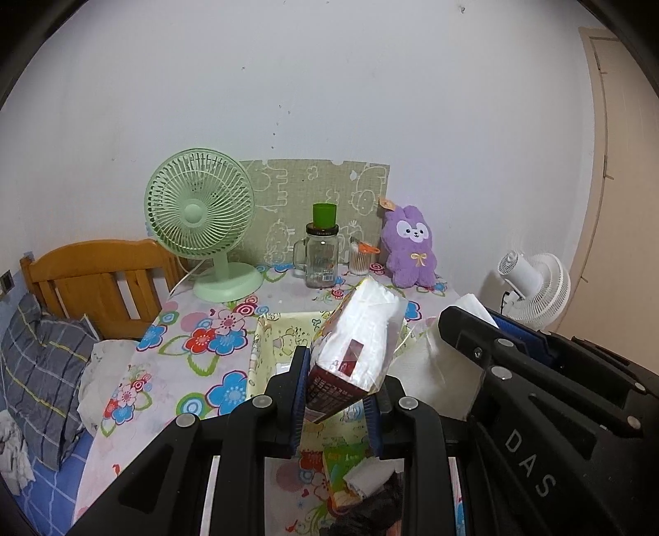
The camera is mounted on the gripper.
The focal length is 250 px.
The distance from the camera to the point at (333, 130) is 53.9 centimetres.
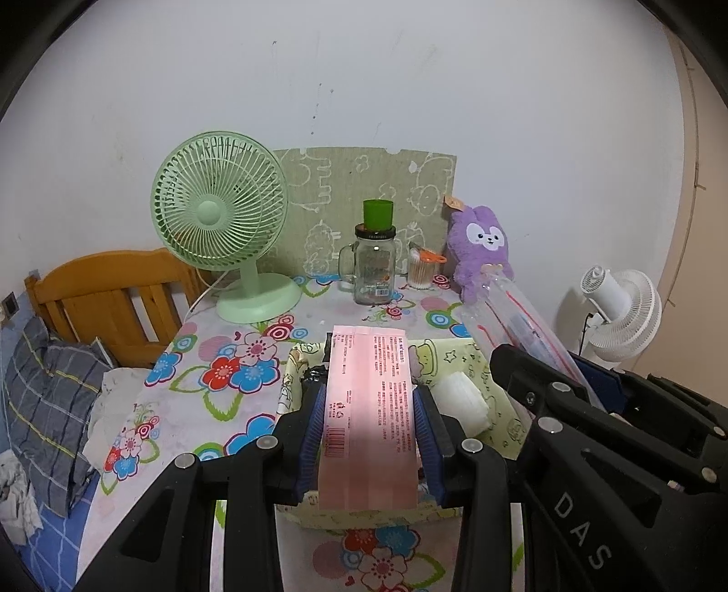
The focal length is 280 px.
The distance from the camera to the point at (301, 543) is 18.4 centimetres.
